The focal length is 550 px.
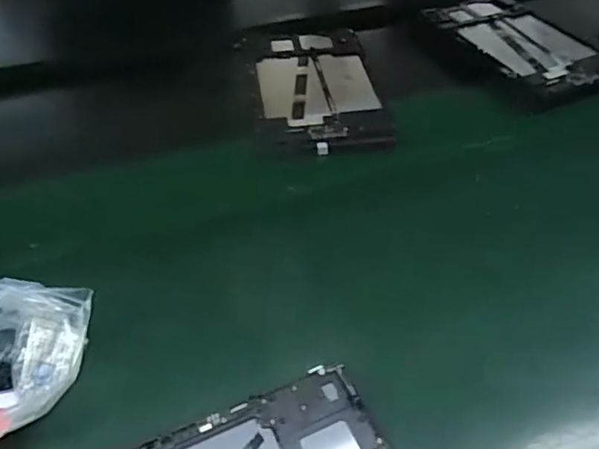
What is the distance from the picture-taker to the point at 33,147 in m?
1.010

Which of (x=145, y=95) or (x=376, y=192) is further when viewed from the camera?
(x=145, y=95)

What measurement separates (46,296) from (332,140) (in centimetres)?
31.4

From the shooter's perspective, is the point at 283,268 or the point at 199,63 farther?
the point at 199,63

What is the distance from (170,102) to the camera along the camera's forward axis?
3.576 feet

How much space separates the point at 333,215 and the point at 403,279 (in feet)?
0.417

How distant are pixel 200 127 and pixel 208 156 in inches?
18.70

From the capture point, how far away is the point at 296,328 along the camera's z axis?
2.392 feet

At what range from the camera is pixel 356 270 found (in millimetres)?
734

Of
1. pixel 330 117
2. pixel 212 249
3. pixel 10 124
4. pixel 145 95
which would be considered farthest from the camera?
pixel 145 95

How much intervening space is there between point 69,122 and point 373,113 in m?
0.670

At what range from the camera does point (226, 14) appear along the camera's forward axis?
106.7 cm

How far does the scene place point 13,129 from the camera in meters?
0.972

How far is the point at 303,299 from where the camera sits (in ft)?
2.393

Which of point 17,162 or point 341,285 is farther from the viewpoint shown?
point 17,162

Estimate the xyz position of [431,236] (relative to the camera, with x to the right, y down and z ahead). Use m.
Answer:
(0.175, 0.016, 0.723)

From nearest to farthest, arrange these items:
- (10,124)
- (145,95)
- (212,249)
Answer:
(212,249) < (10,124) < (145,95)

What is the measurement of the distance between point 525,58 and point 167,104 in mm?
683

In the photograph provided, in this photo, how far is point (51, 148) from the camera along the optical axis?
3.391ft

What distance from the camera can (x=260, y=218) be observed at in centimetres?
70.9

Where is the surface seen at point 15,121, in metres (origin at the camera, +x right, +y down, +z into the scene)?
(-0.493, -0.179, 0.969)

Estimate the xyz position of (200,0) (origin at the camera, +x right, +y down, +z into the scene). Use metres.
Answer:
(-0.185, -0.420, 1.035)

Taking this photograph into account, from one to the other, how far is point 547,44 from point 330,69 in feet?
0.919
